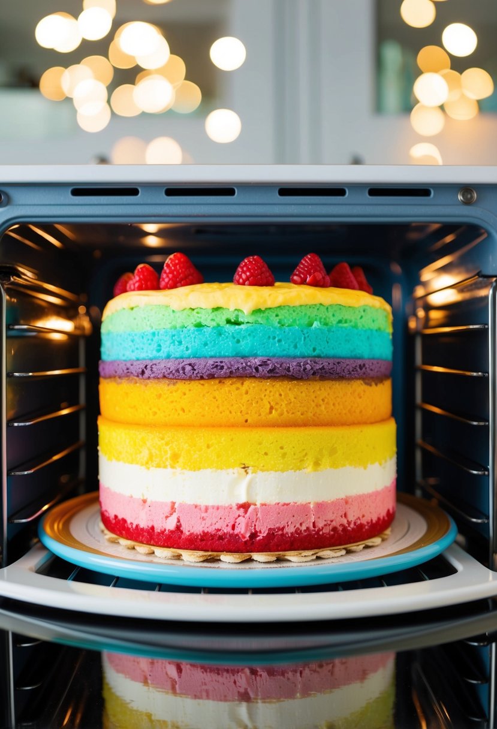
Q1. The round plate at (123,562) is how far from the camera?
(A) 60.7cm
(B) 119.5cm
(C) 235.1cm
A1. A

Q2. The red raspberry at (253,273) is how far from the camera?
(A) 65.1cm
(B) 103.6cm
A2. A

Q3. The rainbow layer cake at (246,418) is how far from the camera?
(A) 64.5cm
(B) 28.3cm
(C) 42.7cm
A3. A

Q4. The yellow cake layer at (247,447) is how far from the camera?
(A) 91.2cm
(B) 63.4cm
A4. B

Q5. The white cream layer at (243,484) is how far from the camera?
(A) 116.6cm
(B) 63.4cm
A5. B

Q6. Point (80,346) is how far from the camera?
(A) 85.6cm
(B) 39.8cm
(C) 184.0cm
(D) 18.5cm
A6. A

